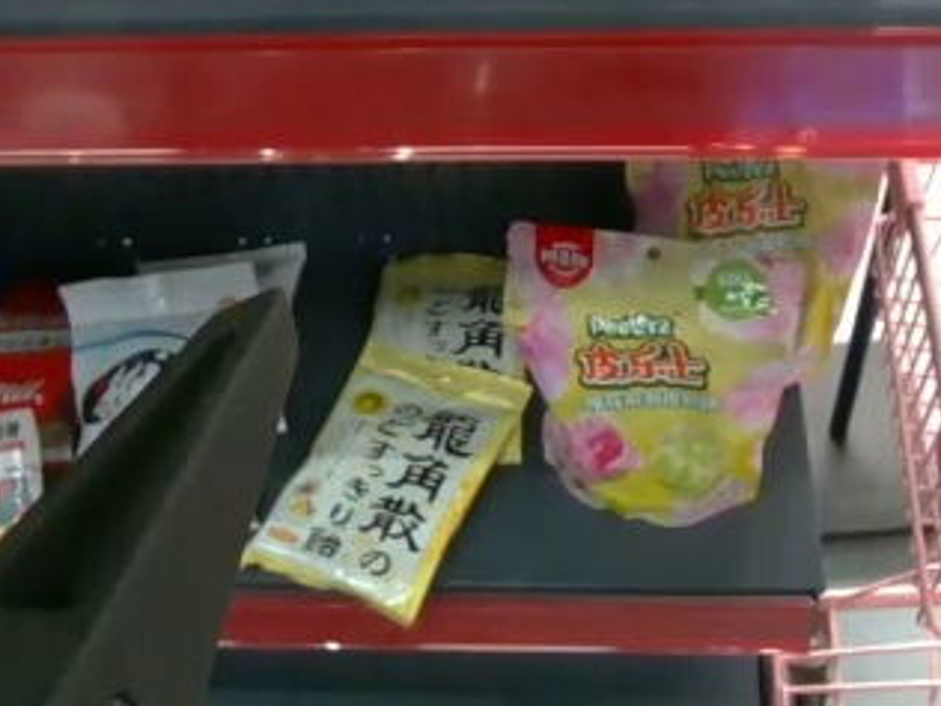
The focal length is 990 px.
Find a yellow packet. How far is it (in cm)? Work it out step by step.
Pixel: (370, 507)
Endpoints: (328, 589), (444, 364)
Apparent span = √((444 − 328)² + (589 − 364)²) = 253 px
Physical span ≈ 18.2 cm
Distance = focal length × physical span / apparent span = 990 × 18.2 / 253 = 71.2 cm
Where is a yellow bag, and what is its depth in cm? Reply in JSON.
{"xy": [766, 204], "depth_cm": 65.2}
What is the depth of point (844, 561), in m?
1.137
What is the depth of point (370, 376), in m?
0.723
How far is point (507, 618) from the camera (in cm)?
63.6
